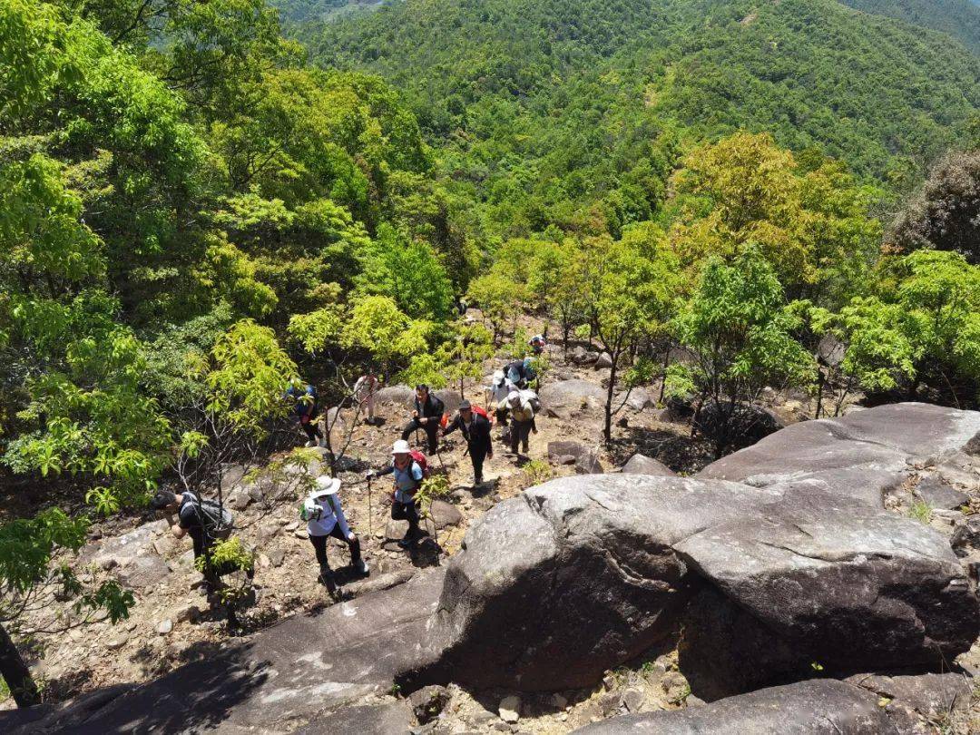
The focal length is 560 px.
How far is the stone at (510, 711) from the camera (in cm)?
662.1
